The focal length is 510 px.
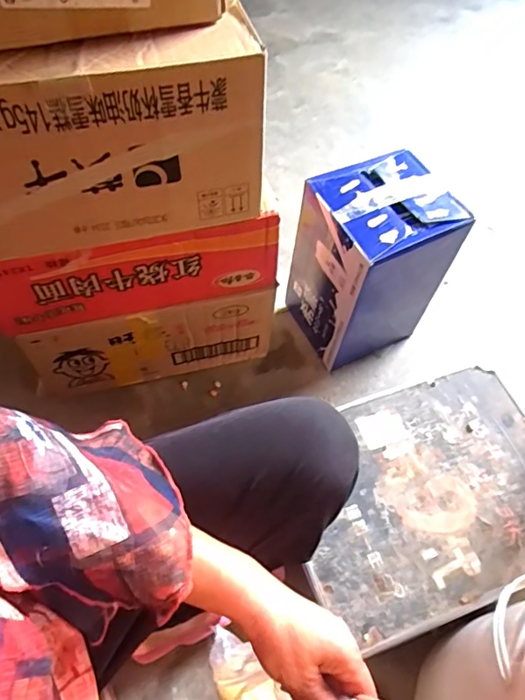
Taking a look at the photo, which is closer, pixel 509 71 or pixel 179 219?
pixel 179 219

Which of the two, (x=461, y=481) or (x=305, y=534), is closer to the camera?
(x=305, y=534)

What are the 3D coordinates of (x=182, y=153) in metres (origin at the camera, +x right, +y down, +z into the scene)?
(-0.084, -0.205, 0.529)

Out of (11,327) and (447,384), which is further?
(447,384)

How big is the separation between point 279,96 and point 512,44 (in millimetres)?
836

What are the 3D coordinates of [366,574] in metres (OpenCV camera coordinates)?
(0.135, 0.291, 0.656)

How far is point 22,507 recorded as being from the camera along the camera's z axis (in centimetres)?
30.4

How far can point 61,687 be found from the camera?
33.8 centimetres

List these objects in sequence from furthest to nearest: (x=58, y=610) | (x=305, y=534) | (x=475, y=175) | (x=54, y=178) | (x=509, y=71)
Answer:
(x=509, y=71), (x=475, y=175), (x=54, y=178), (x=305, y=534), (x=58, y=610)

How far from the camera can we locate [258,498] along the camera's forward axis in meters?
0.401

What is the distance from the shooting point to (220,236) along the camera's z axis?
645 millimetres

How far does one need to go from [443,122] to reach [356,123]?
214mm

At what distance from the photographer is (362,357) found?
3.065 ft

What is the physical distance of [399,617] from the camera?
2.062ft

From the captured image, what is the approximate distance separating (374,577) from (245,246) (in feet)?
1.522

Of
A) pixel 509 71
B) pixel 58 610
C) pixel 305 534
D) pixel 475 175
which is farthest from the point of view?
pixel 509 71

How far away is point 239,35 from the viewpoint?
476 millimetres

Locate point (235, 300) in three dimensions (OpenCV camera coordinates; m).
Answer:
(-0.040, -0.074, 0.758)

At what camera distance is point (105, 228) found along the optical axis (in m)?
0.583

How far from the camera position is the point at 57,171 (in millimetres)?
510

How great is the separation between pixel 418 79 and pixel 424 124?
0.490 feet

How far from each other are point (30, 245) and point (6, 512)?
0.367 meters

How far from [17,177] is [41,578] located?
1.245 feet
